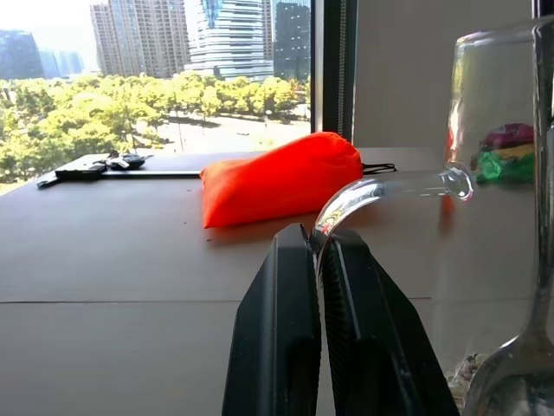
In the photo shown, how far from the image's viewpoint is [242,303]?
0.230ft

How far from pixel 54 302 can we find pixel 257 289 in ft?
0.715

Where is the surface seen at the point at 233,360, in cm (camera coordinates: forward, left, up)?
(6.1, 0.8, -2.7)

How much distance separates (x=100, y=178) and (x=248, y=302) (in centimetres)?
51.2

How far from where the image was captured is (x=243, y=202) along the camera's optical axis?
30.3 cm

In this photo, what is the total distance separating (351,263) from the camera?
74 millimetres

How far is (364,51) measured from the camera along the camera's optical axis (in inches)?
26.43

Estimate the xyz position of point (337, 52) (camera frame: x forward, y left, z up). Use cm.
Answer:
(68.2, -11.6, 31.3)

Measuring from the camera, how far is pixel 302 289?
6.6 cm

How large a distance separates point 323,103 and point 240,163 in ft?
1.495

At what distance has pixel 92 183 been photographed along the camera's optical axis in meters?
0.493

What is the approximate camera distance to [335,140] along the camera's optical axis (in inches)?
13.64

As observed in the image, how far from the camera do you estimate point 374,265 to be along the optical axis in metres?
0.074

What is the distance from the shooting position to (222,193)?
0.304 metres

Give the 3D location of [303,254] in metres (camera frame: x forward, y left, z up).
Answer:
(0.076, -0.005, -0.010)
